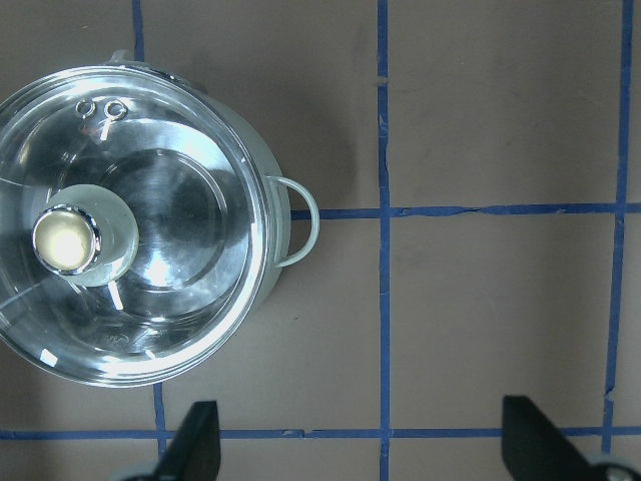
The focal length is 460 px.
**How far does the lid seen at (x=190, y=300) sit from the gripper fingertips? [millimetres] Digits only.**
273

